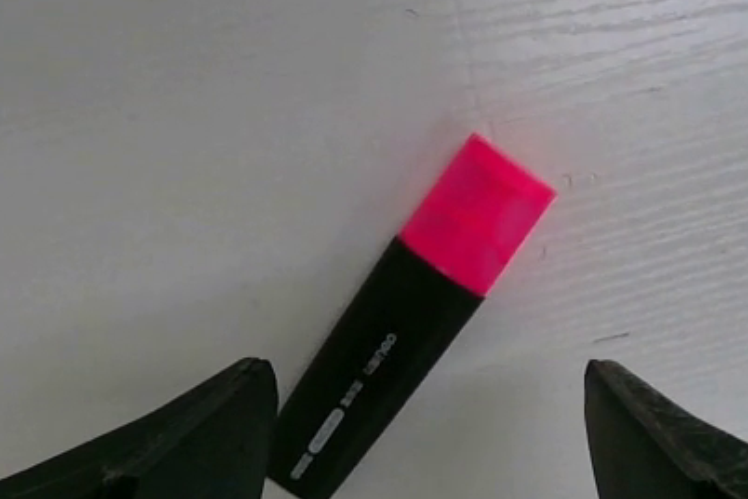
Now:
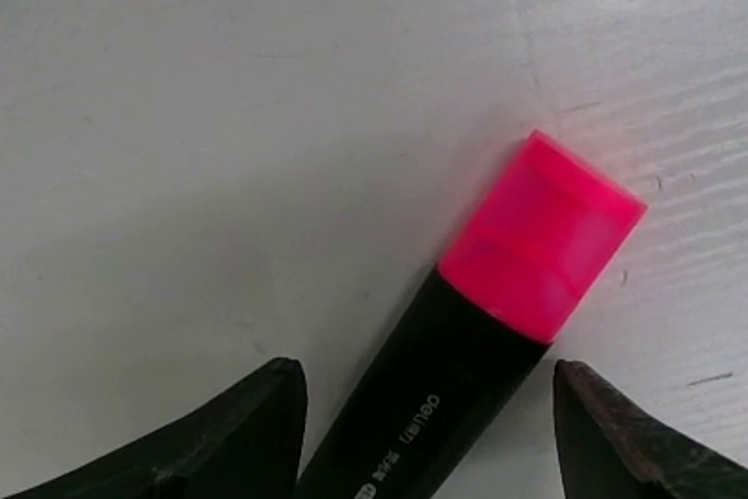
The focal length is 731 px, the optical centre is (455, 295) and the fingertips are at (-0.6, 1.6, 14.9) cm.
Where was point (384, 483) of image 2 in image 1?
[350, 408]
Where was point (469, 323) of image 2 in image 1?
[423, 277]
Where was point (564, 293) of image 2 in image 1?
[496, 258]
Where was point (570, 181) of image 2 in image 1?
[502, 172]
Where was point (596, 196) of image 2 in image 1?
[521, 184]
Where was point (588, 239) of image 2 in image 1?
[514, 217]
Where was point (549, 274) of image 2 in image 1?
[486, 243]
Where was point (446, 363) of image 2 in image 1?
[403, 309]
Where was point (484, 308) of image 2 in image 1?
[436, 266]
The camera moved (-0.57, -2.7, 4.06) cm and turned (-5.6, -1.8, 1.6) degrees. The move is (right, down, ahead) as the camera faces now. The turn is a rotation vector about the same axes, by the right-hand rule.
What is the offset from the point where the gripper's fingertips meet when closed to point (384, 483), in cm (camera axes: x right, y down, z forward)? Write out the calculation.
Match in image 1: (350, 408)
Lens distortion: small
Corrected for the turn = (350, 408) rotated by (5.6, 1.8, -1.6) degrees = (376, 338)
Disparity in y = 338 − 483 = -145 px
Pixels from centre = 338 − 295 = 43 px
Depth = (focal length × move down − pixels from centre × move ahead) ÷ disparity = (731 × (-2.7) − 43 × 4.06) ÷ (-145) = (-1973.7 − 174.58) ÷ (-145) = -2148.28 ÷ (-145) = 14.8 cm
Right of the camera = (x − centre x) × depth ÷ focal length = (384 − 455) × 14.8 ÷ 731 = -1.4 cm
Down from the camera = (y − centre y) × depth ÷ focal length = (483 − 295) × 14.8 ÷ 731 = 3.8 cm
Offset = (right, down, depth) − fingertips = (-1.4, 3.8, 14.8) − (-0.6, 1.6, 14.9) = (-0.8, 2.2, -0.1) cm
Would the fingertips close on that exact spot? maybe
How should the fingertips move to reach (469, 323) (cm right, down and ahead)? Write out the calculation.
Match in image 1: (423, 277)
Lens distortion: small
Corrected for the turn = (423, 277) rotated by (5.6, 1.8, -1.6) degrees = (444, 206)
Disparity in y = 206 − 323 = -117 px
Pixels from centre = 206 − 295 = -89 px
Depth = (focal length × move down − pixels from centre × move ahead) ÷ disparity = (731 × (-2.7) − (-89) × 4.06) ÷ (-117) = (-1973.7 − (-361.34)) ÷ (-117) = -1612.36 ÷ (-117) = 13.8 cm
Right of the camera = (x − centre x) × depth ÷ focal length = (469 − 455) × 13.8 ÷ 731 = 0.3 cm
Down from the camera = (y − centre y) × depth ÷ focal length = (323 − 295) × 13.8 ÷ 731 = 0.5 cm
Offset = (right, down, depth) − fingertips = (0.3, 0.5, 13.8) − (-0.6, 1.6, 14.9) = (0.9, -1.1, -1.1) cm
Would the fingertips close on that exact spot? maybe
